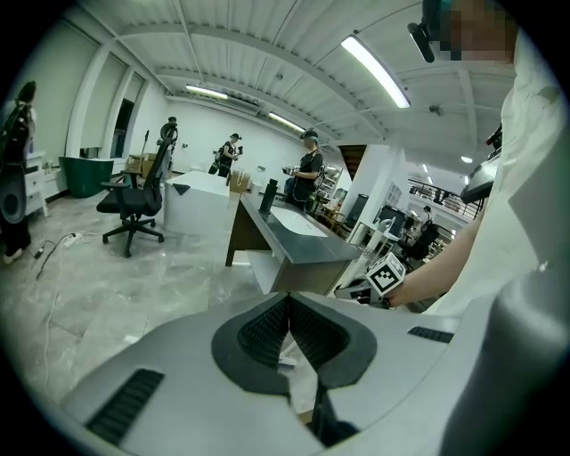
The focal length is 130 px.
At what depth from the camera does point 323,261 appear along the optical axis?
1.474 ft

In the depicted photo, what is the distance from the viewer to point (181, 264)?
100.2 centimetres

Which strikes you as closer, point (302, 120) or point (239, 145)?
point (302, 120)

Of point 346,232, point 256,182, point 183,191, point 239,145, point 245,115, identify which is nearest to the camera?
point 183,191

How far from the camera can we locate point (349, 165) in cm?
421.2

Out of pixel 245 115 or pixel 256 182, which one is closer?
pixel 245 115

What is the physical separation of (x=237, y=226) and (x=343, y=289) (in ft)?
3.098

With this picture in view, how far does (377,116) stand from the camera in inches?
75.79

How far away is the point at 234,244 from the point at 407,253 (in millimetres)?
3165

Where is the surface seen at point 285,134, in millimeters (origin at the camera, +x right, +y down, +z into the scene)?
(-26, -3237, 4152)

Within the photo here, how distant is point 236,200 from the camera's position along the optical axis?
10.449 ft

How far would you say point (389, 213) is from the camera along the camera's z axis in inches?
95.11

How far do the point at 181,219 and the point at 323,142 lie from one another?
4984 millimetres

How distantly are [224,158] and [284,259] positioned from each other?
3394 mm

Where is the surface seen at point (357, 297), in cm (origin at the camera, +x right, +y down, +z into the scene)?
(19.6, 19.6, 32.0)

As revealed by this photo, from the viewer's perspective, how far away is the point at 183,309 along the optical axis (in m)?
0.693

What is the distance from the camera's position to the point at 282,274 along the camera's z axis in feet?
1.532
